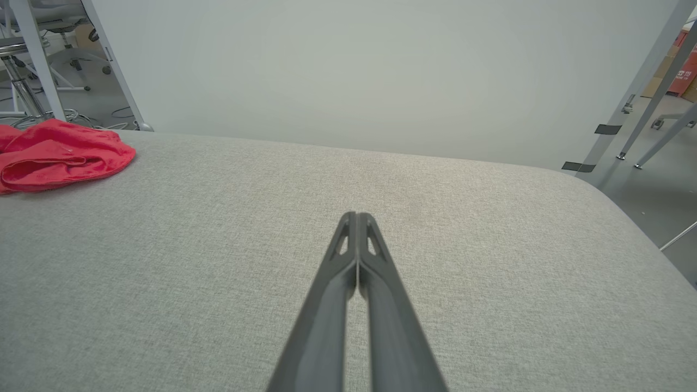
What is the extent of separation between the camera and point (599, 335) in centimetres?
21.5

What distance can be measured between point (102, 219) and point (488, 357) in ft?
1.335

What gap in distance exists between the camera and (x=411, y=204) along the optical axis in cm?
33.3

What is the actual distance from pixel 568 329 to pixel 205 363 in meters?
0.291

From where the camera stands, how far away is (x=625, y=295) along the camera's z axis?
0.246 metres

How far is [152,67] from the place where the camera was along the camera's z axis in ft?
2.231

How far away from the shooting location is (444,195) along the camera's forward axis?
1.156ft

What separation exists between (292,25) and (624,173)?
5.070ft

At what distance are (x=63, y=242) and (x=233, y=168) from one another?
0.649 feet

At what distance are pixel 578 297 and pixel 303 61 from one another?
61.0 centimetres

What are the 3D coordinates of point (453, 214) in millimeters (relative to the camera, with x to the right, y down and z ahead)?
(128, 24, 321)

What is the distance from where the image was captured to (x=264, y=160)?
40.8cm

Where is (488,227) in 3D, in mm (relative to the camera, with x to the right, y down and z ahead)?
(162, 38, 308)

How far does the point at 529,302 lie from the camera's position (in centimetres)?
23.5

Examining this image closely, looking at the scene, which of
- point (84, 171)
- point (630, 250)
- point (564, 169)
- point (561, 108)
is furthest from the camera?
point (564, 169)

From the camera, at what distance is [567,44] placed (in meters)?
0.461

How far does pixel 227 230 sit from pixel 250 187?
7.8 centimetres

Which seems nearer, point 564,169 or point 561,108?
point 561,108

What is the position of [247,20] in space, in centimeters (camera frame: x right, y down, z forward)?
(-21.5, -37.4, 56.1)

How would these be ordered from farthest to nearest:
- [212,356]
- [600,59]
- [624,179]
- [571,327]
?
1. [624,179]
2. [600,59]
3. [571,327]
4. [212,356]

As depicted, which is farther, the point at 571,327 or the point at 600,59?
the point at 600,59

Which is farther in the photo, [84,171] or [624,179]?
[624,179]

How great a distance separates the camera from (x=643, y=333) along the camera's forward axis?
21.7cm
